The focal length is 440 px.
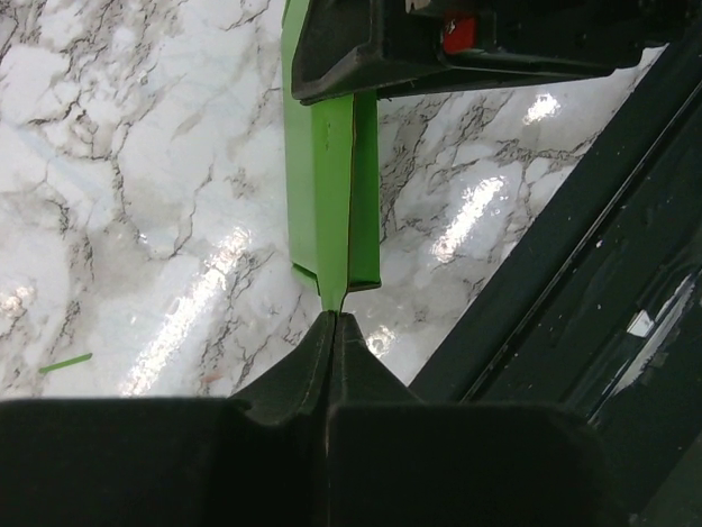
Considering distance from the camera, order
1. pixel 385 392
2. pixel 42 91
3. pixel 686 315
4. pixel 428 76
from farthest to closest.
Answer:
1. pixel 686 315
2. pixel 42 91
3. pixel 428 76
4. pixel 385 392

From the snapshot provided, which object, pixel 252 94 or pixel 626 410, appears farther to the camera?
pixel 626 410

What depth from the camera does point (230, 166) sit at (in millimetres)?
236

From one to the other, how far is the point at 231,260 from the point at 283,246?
2.9 centimetres

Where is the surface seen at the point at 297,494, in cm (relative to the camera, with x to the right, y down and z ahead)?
(-0.8, 3.2, 6.1)

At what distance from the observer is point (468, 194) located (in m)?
0.246

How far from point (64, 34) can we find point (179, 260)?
129 mm

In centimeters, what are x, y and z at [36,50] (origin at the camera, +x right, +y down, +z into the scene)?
(-16.2, -11.0, 22.7)

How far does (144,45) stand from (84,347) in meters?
0.163

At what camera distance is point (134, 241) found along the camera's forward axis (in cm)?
23.4

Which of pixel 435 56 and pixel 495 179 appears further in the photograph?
pixel 495 179

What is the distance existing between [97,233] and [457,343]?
20.6 centimetres

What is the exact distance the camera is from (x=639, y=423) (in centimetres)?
25.6

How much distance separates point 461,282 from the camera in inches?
9.77

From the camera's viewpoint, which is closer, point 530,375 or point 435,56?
point 435,56

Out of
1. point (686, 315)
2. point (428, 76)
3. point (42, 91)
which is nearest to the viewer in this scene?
point (428, 76)

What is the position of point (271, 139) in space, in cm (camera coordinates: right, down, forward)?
(-4.3, -6.6, 23.7)

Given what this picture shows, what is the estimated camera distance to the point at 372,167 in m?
0.158

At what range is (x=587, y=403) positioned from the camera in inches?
10.06

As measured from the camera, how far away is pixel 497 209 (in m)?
0.248

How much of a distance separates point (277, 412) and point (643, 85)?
0.286 m

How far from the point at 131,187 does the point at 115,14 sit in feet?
0.294

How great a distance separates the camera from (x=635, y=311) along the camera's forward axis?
25.6 centimetres
